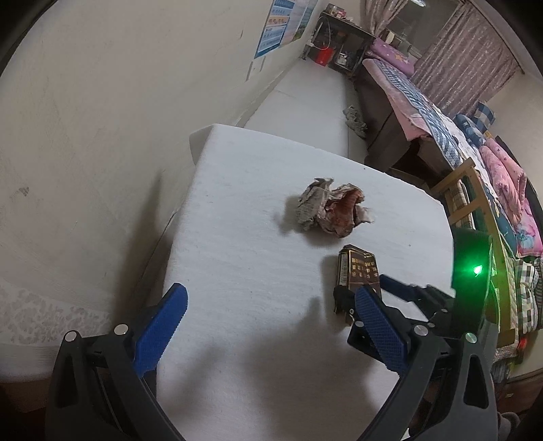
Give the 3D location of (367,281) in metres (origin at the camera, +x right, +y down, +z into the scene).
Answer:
(0.103, 0.057, 0.207)

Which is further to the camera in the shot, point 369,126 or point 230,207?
point 369,126

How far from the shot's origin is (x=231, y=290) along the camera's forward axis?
7.40 inches

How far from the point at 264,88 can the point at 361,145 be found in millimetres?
702

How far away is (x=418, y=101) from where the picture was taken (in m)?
0.787

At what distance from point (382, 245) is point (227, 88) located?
24.24 inches

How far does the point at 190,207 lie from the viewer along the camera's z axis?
211mm

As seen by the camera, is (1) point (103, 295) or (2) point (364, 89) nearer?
(1) point (103, 295)

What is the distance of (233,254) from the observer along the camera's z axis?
20.4 centimetres

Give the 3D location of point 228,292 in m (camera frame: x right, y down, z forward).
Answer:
(-0.041, 0.059, 0.186)

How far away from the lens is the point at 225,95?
1.823ft

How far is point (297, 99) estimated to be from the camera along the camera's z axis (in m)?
1.244

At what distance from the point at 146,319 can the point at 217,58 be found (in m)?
0.546

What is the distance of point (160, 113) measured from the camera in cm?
30.0

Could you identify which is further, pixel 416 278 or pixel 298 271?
pixel 416 278

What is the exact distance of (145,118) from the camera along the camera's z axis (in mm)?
266

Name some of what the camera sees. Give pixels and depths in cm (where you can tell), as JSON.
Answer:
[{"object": "paper ball", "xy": [333, 210], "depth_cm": 21.9}, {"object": "pack", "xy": [356, 275], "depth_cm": 20.6}, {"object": "wooden chair", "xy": [480, 202]}]

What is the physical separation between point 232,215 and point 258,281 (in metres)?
0.075
